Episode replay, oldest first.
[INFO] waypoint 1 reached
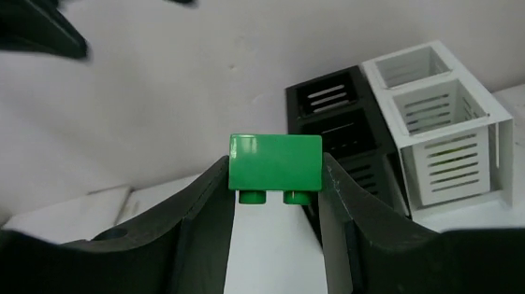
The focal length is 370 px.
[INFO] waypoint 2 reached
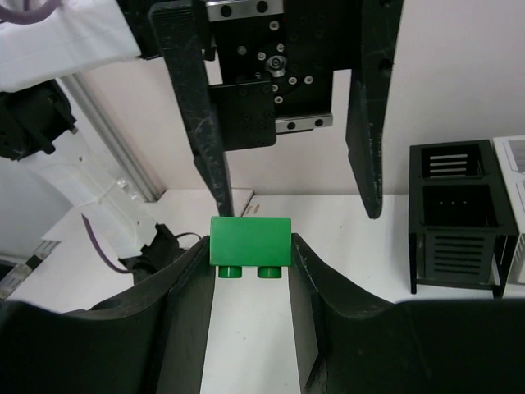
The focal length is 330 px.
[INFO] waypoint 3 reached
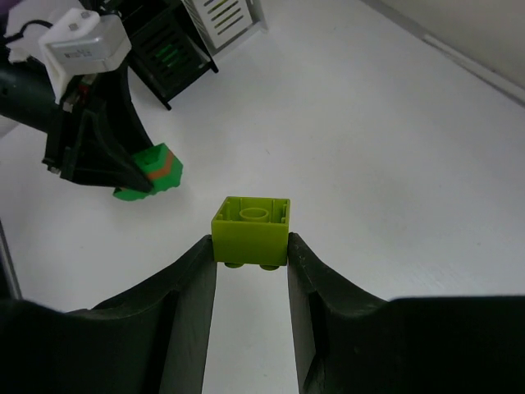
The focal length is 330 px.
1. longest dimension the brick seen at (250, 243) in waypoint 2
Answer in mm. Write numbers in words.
thirty-one millimetres
